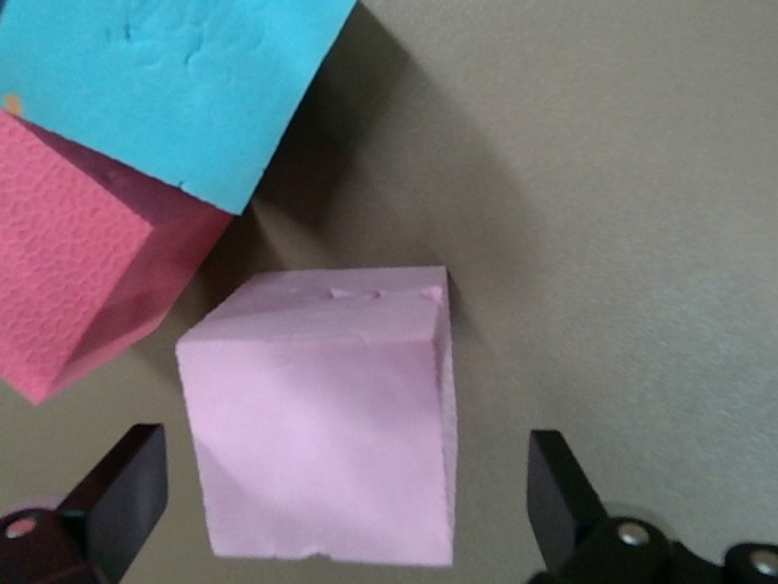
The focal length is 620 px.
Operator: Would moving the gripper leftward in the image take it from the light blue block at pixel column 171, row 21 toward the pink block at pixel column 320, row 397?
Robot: No.
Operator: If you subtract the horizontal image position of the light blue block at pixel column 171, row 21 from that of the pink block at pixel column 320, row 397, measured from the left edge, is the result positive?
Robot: Yes.
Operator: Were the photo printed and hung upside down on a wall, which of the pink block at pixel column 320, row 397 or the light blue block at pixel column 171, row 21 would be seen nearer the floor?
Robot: The light blue block.
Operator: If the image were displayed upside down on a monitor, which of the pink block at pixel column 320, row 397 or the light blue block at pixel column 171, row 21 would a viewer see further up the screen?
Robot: The pink block.
